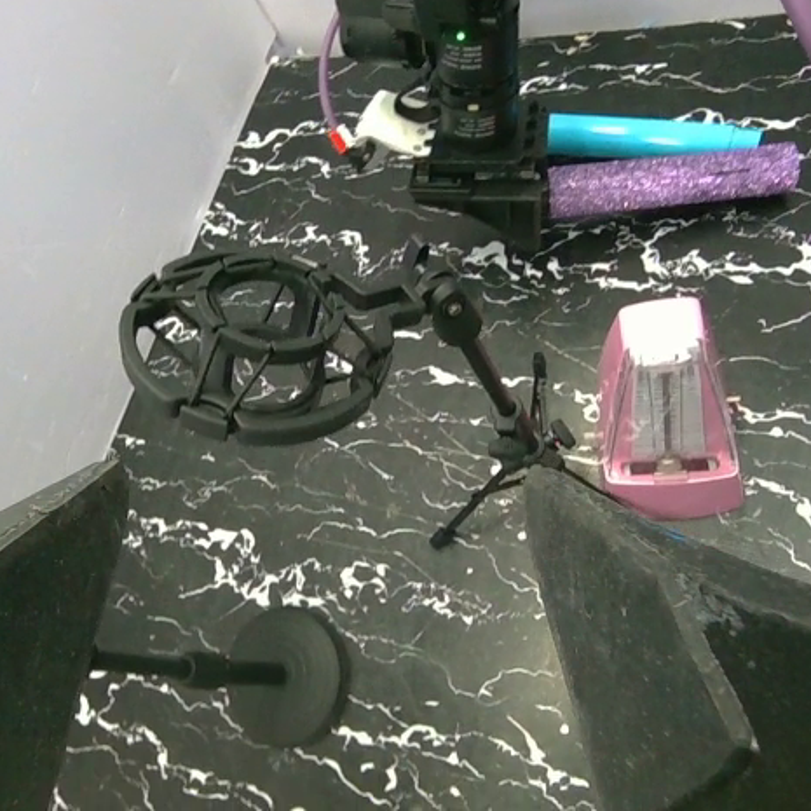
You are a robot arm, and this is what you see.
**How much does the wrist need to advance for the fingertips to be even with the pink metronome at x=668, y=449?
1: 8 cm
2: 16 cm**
2: 16 cm

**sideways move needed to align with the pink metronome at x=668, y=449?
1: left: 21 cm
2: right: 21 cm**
2: right: 21 cm

